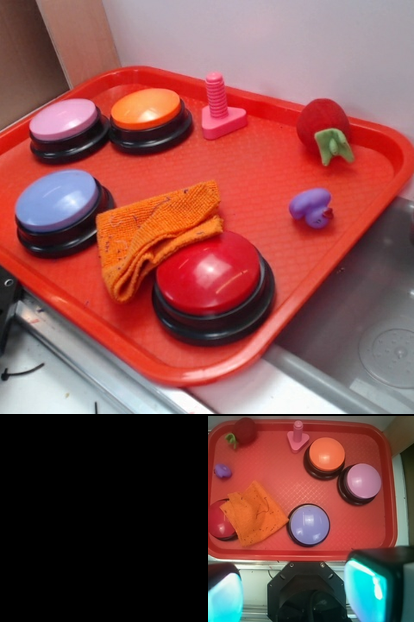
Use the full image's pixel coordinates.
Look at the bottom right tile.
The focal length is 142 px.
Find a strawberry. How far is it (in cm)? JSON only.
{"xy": [244, 430], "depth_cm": 27.6}
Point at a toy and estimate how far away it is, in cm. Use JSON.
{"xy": [222, 470], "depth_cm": 27.8}
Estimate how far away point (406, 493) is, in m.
0.303
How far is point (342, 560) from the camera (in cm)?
27.6
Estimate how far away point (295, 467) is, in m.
0.301
